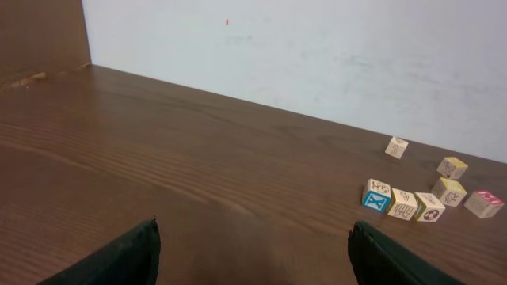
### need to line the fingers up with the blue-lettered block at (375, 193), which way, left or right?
right

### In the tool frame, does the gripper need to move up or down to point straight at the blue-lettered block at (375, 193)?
down

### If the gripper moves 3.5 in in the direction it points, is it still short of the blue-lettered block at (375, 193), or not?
yes

